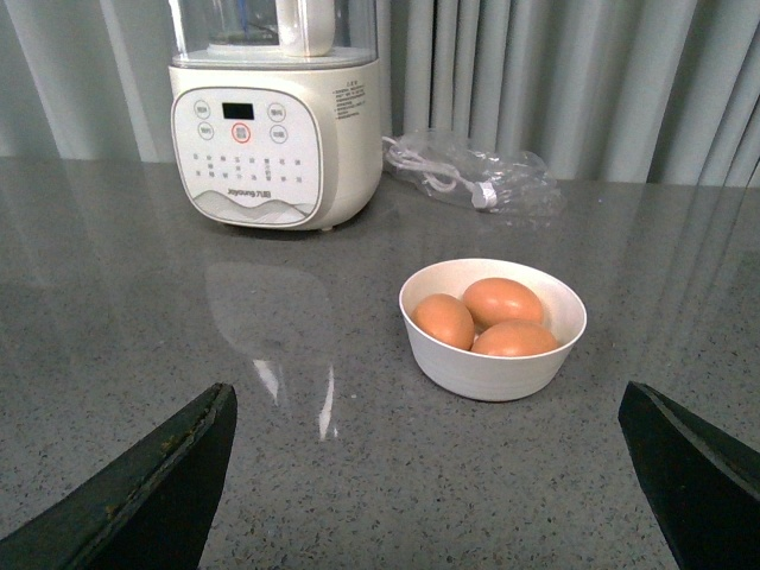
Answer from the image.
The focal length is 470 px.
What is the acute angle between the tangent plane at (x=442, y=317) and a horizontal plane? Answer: about 14 degrees
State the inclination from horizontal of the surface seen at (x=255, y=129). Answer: about 90 degrees
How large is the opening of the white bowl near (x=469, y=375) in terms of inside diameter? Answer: about 10.8 cm
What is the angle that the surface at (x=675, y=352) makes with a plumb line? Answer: about 90 degrees
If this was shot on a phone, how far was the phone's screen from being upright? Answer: about 30 degrees
